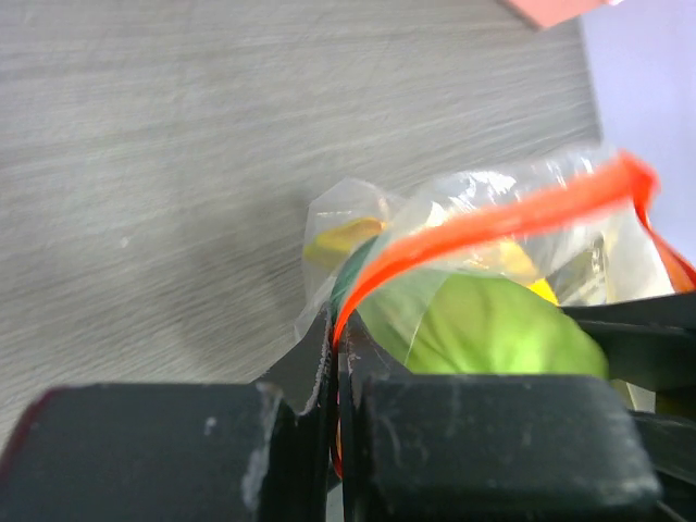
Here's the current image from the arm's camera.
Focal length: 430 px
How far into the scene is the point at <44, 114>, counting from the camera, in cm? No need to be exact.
approximately 22 centimeters

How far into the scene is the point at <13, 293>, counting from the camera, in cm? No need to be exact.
approximately 21 centimeters

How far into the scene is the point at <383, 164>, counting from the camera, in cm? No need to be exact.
approximately 36 centimeters

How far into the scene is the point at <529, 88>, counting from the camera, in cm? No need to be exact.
approximately 49 centimeters

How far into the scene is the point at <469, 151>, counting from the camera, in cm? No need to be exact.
approximately 42 centimeters

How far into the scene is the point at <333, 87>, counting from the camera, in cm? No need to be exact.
approximately 33 centimeters

